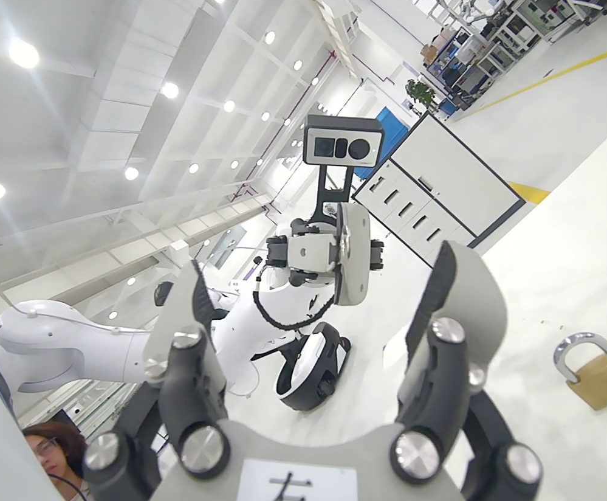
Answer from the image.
Input: Measure how much further back pixel (324,103) is relative to pixel (373,10). Answer in a sentence.
Output: The gap is 1.35m.
Input: Would you say pixel (319,61) lies more than 12m from where the camera is? (Y/N)
Output: N
Input: Distance from pixel (75,205) to pixel (433,55)? Tell me briefly.
Output: Estimated: 6.15m.
Input: How far into the scene is pixel (466,177), counting from the camera? Answer in a sentence.
Output: Its depth is about 1.86m.
Input: nearer the camera? pixel (75,205) or pixel (30,118)
Answer in a sentence.
Output: Pixel (30,118) is closest.
Input: Where along the depth axis is pixel (433,55), counting from the camera? Answer in a sentence.
Output: The camera is 4.98m from pixel (433,55).
Input: Not the pixel distance, the real one: how far is pixel (373,10) from pixel (324,103)? Tell me briefly.
Output: Approximately 1.82m.
